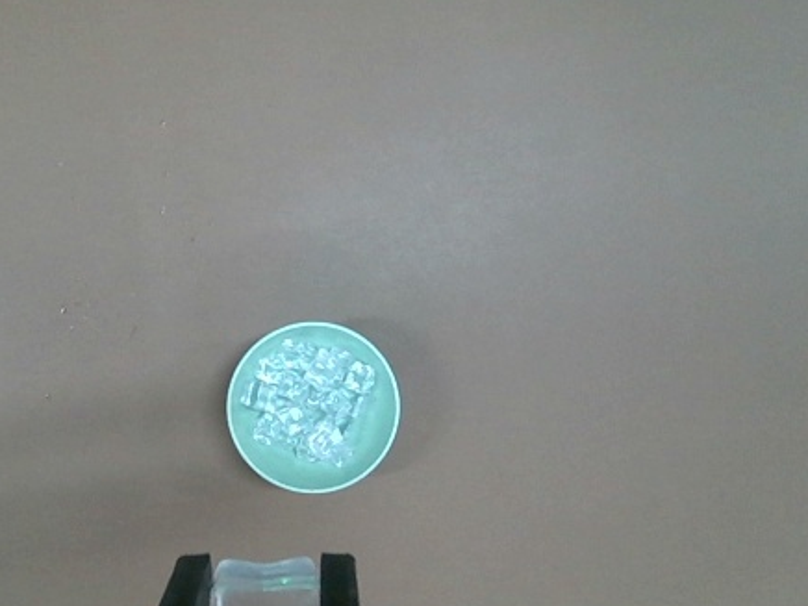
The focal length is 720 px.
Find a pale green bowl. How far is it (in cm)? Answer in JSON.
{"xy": [375, 430], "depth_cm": 58.0}
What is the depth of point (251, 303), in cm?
60.7
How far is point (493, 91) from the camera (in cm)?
59.7
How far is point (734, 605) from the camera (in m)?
0.623
